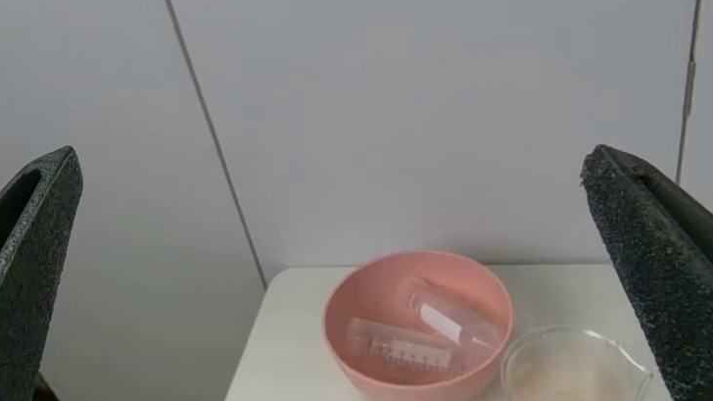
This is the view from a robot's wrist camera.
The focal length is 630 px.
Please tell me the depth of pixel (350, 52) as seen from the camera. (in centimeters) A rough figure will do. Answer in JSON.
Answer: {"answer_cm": 53}
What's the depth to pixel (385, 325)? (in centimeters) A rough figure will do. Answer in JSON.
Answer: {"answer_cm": 58}
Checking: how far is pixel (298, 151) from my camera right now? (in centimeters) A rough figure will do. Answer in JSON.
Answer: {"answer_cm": 60}
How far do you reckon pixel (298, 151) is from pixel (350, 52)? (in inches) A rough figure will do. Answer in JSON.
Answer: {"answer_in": 5}
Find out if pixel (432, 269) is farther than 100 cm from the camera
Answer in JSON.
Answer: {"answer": false}
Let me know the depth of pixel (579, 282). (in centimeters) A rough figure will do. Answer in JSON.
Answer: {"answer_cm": 62}
